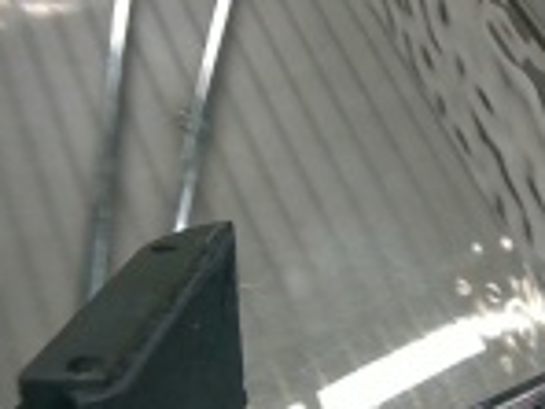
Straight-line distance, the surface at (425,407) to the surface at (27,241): 4.8 inches.
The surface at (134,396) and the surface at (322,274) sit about 6.5 inches from each other.
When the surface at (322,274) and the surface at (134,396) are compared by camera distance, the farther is the surface at (322,274).
